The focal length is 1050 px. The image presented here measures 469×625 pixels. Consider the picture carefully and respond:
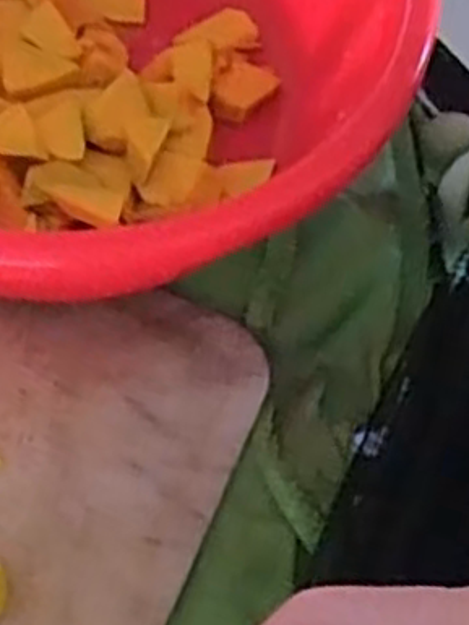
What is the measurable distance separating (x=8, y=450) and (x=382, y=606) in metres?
0.21

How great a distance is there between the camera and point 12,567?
0.40 meters

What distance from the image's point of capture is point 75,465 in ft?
1.40

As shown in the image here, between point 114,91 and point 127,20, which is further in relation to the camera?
point 127,20

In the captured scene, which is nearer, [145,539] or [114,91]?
[145,539]

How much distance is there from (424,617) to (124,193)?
0.27 metres

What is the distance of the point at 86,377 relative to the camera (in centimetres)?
44.7

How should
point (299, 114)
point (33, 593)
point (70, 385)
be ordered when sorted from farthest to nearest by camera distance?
point (299, 114)
point (70, 385)
point (33, 593)

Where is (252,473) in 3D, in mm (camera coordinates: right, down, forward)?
(7, 66, 438)

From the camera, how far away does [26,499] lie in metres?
0.41

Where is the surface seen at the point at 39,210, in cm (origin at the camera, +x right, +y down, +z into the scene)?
(-8.5, -4.5, 45.2)

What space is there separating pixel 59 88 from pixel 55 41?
2.2cm

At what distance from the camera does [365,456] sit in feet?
1.50

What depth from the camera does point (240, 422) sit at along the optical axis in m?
0.45

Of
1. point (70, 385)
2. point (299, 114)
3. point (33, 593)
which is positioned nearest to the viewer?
point (33, 593)

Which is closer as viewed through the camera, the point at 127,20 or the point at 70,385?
the point at 70,385

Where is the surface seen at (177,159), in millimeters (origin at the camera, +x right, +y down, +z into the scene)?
(-26, -68, 472)

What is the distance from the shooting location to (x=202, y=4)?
1.795ft

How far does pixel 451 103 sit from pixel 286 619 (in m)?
0.32

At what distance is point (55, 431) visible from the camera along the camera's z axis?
0.43 meters

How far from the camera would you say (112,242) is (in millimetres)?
358

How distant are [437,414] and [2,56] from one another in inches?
10.04

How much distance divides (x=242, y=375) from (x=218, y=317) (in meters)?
0.03
